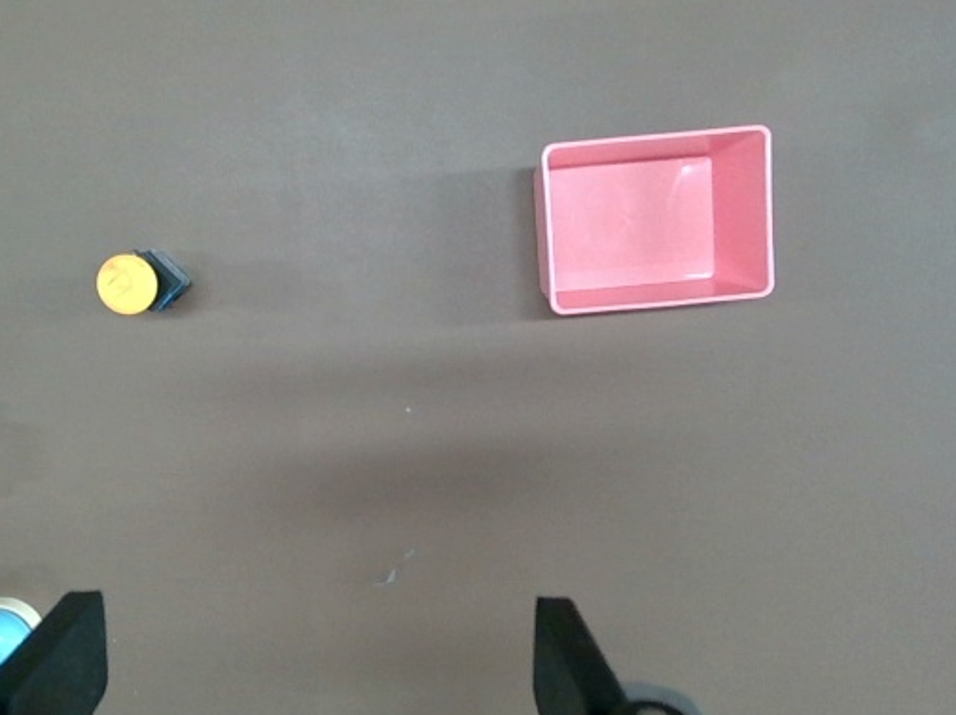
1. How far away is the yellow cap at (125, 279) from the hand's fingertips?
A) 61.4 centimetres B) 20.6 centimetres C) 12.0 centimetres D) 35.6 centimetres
D
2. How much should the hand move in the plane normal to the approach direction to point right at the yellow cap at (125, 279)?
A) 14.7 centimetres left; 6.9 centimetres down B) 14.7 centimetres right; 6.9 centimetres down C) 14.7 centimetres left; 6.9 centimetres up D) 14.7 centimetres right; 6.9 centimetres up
C
